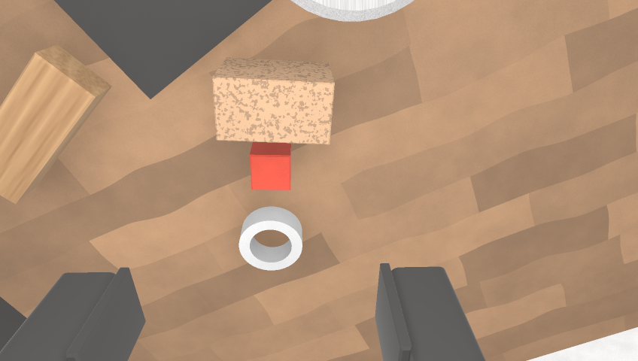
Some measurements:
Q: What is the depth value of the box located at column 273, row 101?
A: 8.2 in
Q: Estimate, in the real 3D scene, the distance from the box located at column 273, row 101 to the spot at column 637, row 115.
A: 10.3 in
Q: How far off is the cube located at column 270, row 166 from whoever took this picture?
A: 9.9 in
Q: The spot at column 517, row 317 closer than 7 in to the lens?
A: no
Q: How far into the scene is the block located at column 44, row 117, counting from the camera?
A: 9.1 in
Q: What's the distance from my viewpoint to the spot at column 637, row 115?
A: 10.9 in
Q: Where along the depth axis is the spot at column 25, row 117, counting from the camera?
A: 9.1 in
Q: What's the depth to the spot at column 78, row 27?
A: 9.1 in
